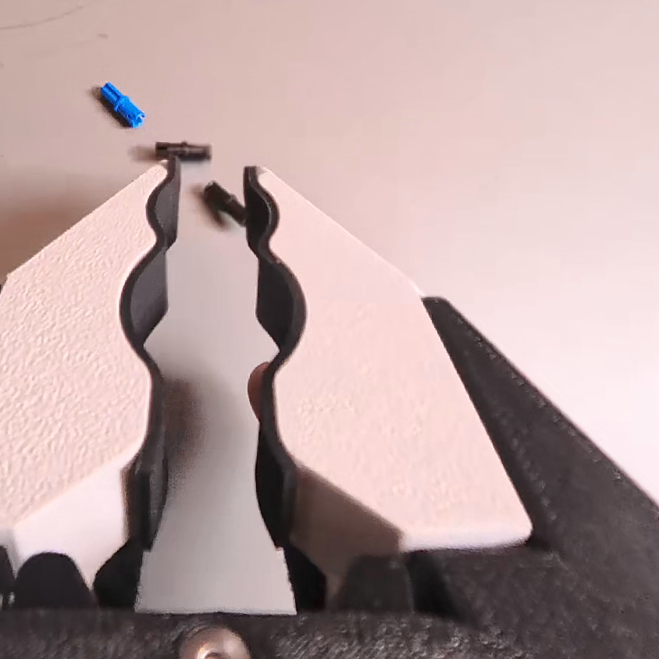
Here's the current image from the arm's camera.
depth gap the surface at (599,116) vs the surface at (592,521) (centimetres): 14
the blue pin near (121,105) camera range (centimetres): 17
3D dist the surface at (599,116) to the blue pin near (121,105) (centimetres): 15
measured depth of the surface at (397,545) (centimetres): 7
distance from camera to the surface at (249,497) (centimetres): 17
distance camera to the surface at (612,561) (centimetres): 7
